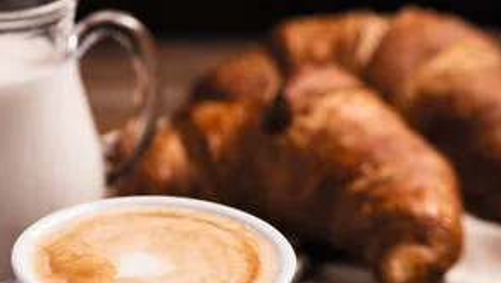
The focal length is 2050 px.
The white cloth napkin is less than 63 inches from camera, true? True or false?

true

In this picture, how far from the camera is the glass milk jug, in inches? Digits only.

30.8

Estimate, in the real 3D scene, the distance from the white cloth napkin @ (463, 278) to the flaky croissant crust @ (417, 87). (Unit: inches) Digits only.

4.5

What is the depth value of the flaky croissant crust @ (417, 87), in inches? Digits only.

36.5

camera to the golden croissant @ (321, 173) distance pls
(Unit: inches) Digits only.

33.9

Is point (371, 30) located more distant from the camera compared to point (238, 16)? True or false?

false

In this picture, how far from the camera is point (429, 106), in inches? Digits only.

36.3

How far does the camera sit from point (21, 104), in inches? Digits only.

30.9

